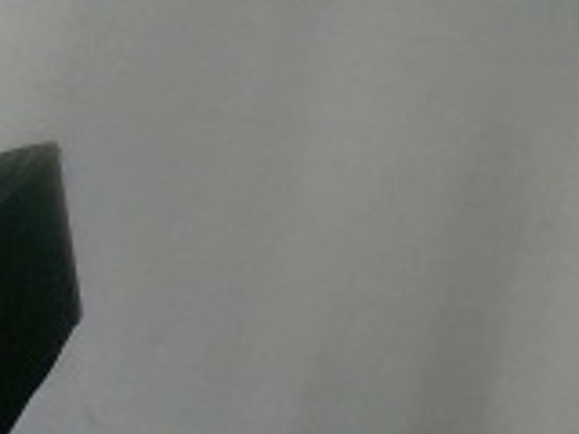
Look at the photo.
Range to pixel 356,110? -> It's 7.9 inches away.
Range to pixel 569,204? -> It's 7.6 inches away.
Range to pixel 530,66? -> It's 7.7 inches away.
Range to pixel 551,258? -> It's 7.6 inches away.
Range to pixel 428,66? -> It's 7.8 inches away.
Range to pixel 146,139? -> It's 8.1 inches away.
